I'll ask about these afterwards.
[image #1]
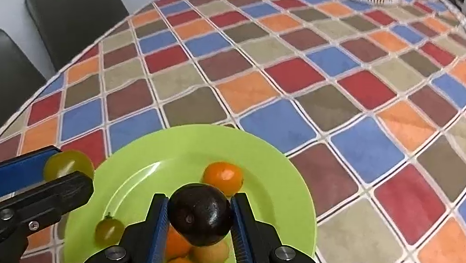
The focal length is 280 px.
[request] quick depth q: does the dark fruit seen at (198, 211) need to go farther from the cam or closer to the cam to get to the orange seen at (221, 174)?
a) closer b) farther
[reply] b
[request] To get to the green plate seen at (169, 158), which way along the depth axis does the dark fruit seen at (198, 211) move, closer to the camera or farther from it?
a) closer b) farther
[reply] b
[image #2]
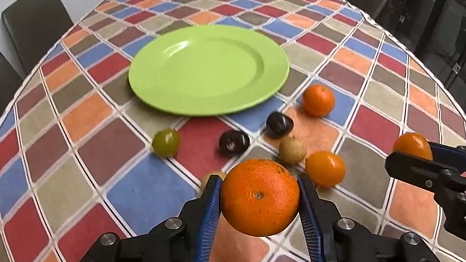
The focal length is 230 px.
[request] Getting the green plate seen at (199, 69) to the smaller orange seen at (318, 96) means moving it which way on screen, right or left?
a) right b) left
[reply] a
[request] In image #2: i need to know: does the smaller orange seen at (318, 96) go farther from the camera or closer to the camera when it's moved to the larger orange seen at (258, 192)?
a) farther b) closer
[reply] b
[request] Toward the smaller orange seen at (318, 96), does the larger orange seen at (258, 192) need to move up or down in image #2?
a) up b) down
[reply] a
